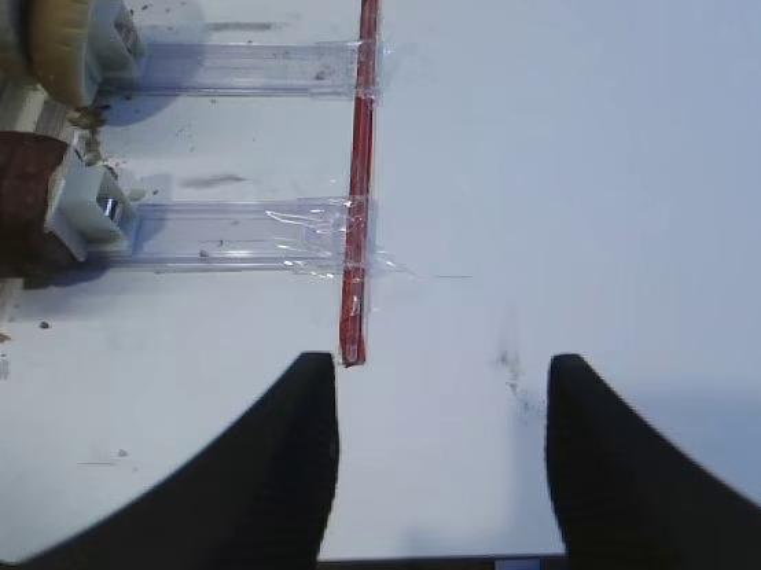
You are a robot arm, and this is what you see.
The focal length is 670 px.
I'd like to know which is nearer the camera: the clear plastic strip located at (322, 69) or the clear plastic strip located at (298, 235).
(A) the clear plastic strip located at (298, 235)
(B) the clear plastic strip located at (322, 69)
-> A
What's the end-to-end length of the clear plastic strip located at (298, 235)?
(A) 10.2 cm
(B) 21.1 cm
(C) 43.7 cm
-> A
